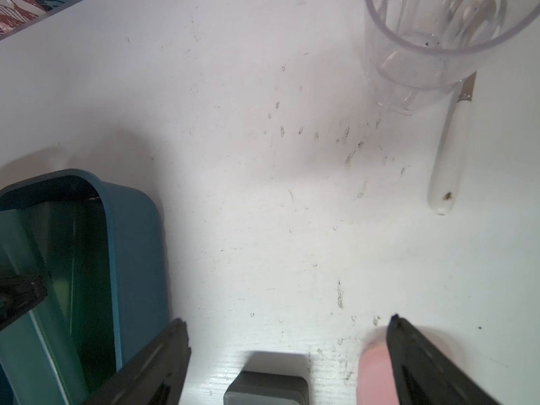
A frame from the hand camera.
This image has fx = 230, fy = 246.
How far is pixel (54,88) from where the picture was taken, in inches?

approximately 12.6 in

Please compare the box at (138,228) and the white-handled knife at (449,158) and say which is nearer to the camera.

the white-handled knife

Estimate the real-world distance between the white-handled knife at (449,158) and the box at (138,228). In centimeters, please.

approximately 26.9 cm

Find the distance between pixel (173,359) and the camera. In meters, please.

approximately 0.091 m

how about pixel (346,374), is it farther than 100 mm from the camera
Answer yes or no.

yes

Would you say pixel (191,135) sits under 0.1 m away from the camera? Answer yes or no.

no

